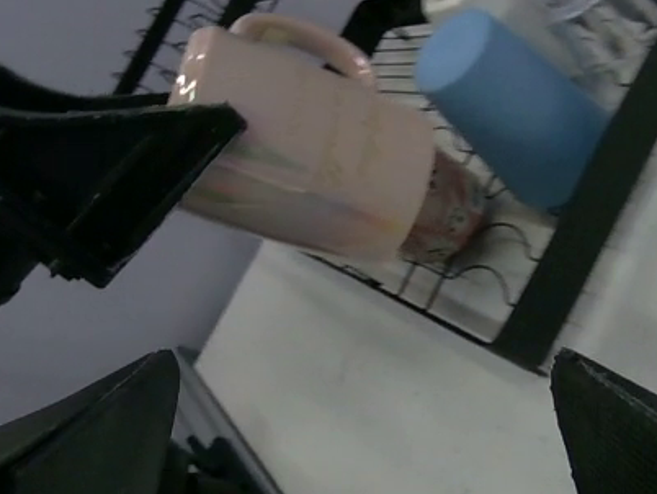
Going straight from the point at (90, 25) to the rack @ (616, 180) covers 551 millimetres.
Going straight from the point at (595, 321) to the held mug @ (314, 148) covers 240 millimetres.
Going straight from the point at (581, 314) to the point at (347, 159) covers 224 millimetres.
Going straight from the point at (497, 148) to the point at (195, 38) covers 210 millimetres.
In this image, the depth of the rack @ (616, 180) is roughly 391 millimetres.
